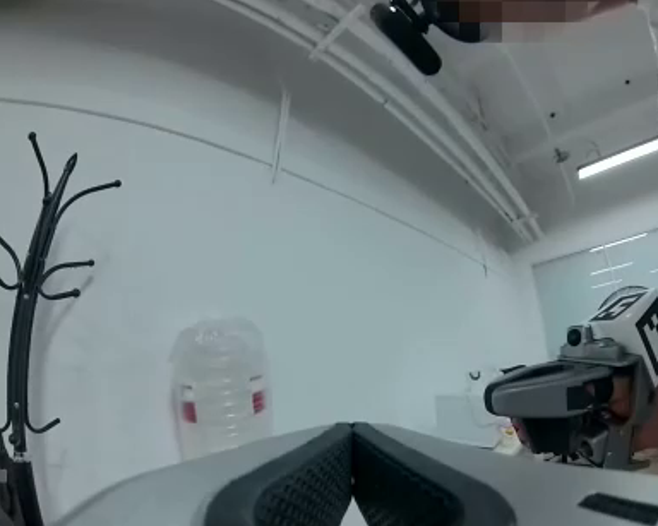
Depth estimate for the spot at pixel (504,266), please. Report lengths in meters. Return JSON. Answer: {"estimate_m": 3.27}
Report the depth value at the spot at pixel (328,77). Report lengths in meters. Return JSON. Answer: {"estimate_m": 1.89}
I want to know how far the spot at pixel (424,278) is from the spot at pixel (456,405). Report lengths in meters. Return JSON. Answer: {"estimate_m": 0.99}
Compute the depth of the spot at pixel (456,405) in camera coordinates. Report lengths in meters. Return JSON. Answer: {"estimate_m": 1.03}
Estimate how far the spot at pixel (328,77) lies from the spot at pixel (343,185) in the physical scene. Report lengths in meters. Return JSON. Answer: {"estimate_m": 1.05}
